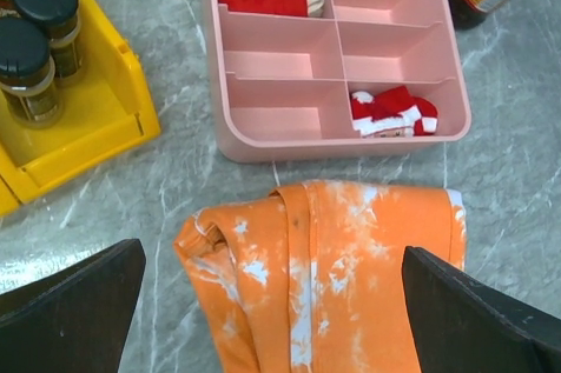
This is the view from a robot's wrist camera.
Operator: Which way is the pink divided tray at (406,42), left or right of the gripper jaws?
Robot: Right.
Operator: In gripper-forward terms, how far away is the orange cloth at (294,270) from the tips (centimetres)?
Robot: 11.9 cm.
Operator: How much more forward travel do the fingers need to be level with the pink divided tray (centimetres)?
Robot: 35.2 cm.
